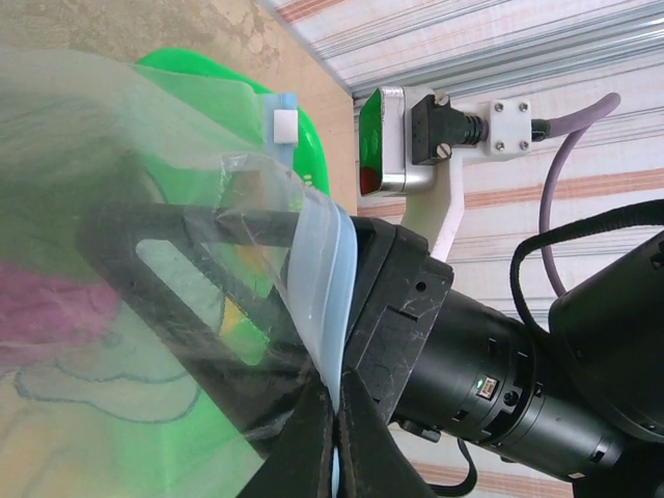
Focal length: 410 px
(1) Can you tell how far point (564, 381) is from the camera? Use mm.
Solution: Somewhere near 152 mm.
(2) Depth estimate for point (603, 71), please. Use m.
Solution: Estimated at 0.706 m.
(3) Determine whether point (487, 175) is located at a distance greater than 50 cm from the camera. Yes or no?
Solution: yes
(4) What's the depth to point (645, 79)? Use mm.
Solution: It's 678 mm away.
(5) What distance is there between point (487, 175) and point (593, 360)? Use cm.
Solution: Close to 69.8 cm.
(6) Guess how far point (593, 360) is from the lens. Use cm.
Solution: Roughly 14.1 cm from the viewpoint.
